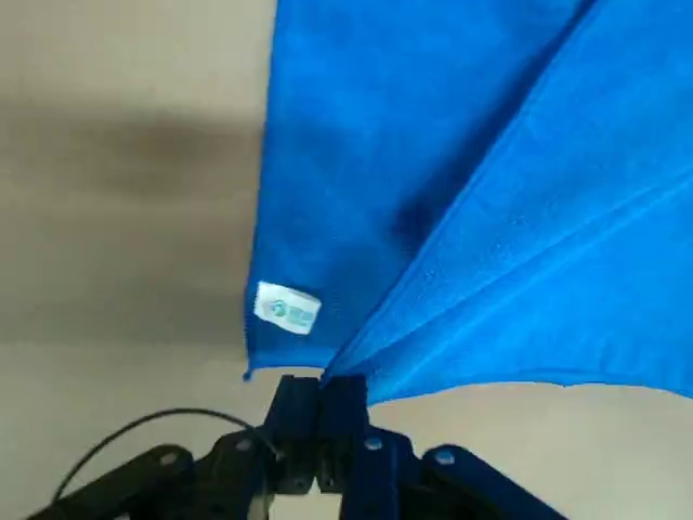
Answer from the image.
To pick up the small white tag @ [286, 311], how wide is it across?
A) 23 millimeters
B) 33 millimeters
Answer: A)
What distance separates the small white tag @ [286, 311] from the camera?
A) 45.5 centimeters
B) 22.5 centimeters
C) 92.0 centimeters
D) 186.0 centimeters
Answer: B)
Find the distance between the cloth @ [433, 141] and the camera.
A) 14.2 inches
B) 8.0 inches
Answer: B)
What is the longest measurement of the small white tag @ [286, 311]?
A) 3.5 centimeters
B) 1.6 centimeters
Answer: A)
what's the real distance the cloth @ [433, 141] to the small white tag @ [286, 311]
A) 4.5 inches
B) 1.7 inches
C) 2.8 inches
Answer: A)
